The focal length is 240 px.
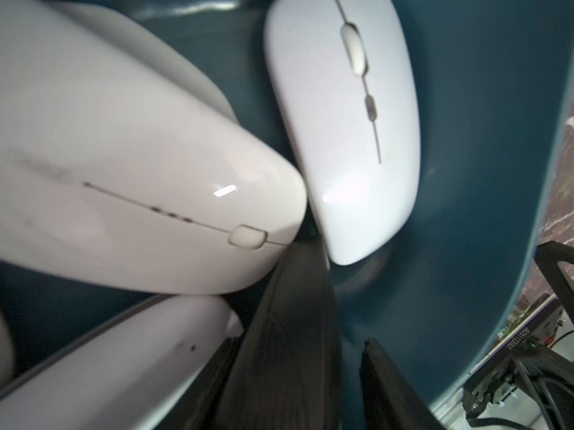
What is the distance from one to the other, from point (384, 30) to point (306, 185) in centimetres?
5.9

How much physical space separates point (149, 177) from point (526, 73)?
4.22 inches

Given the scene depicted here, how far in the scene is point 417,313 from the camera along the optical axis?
117mm

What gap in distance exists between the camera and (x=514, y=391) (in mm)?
311

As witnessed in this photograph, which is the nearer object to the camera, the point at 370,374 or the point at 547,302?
the point at 370,374

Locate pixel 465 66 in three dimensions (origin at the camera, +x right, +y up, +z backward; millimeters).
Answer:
(61, 48, -79)

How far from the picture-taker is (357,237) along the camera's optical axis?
0.100 m

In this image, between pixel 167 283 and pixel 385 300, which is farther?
pixel 385 300

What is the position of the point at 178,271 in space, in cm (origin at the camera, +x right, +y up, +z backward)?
(-3.2, -1.6, -7.5)

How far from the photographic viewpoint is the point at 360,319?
0.128 metres

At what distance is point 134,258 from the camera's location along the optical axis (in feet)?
0.221

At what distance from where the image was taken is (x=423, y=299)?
11.8 centimetres

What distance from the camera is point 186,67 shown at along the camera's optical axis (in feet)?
0.254

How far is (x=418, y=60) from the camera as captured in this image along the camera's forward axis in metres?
0.092

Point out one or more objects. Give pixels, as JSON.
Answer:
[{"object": "black mouse", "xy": [292, 298]}]

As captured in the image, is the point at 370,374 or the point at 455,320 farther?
the point at 455,320

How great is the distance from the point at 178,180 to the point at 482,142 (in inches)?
4.03

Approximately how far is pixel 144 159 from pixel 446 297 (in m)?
0.133
